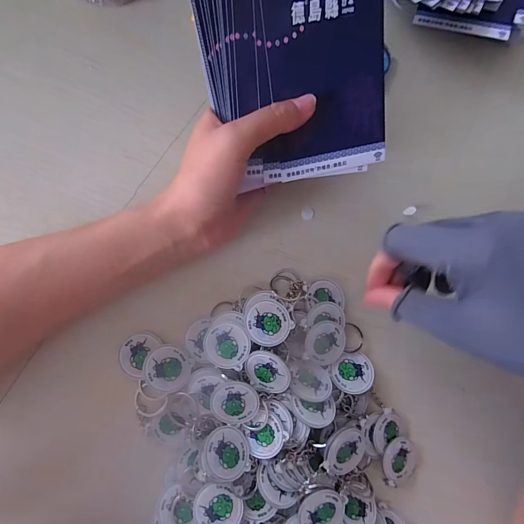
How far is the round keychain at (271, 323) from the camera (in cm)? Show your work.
Edges: (268, 298), (268, 347)
True size: about 3.5 cm
Size in pixels = 347 - 298 = 49 px
Focal length: about 340 px
Distance = focal length * true size / size in pixels = 340 * 3.5 / 49 = 24.3 cm
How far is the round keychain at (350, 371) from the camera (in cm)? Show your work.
Edges: (331, 374), (374, 374)
True size: about 3.3 cm
Size in pixels = 374 - 331 = 43 px
Distance = focal length * true size / size in pixels = 340 * 3.3 / 43 = 26.1 cm
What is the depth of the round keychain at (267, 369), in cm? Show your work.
Edges: (245, 372), (289, 372)
True size: about 3.1 cm
Size in pixels = 289 - 245 = 44 px
Distance = focal length * true size / size in pixels = 340 * 3.1 / 44 = 24.0 cm
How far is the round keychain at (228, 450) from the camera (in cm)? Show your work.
Edges: (225, 425), (225, 482)
True size: about 3.9 cm
Size in pixels = 482 - 425 = 57 px
Distance = focal length * true size / size in pixels = 340 * 3.9 / 57 = 23.3 cm
